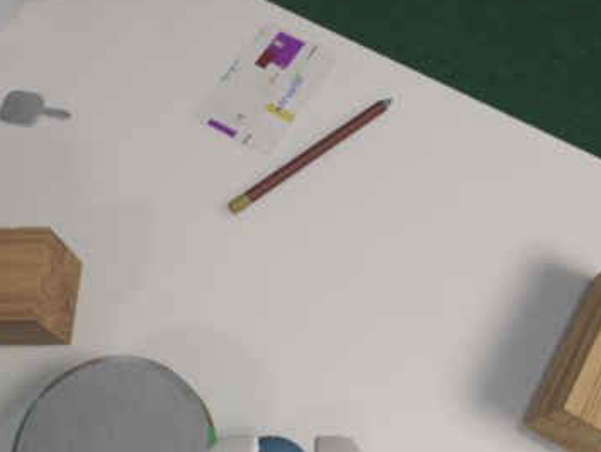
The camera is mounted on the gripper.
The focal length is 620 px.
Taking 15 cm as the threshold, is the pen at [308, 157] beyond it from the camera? Yes
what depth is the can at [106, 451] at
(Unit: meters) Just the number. 0.265
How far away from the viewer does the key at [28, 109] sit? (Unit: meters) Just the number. 0.382
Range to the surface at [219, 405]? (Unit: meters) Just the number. 0.306
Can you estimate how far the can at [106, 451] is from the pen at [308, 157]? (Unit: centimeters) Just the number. 18.7
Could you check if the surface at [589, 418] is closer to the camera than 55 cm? Yes
